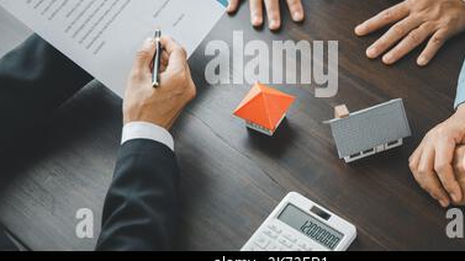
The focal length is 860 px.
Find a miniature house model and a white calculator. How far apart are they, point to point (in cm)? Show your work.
Miniature house model: at (369, 129), depth ≈ 97.6 cm
White calculator: at (301, 228), depth ≈ 94.3 cm
Gap in the image plane ≈ 13.2 cm
Depth gap = 97.6 - 94.3 = 3.3 cm
Distance = sqrt(gap in the image plane^2 + depth gap^2) = sqrt(13.2^2 + 3.3^2) = 13.6 cm
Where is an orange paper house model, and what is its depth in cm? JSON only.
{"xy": [264, 108], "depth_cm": 99.3}
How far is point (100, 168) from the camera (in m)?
1.006
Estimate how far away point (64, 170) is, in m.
1.007
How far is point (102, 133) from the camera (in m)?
1.036
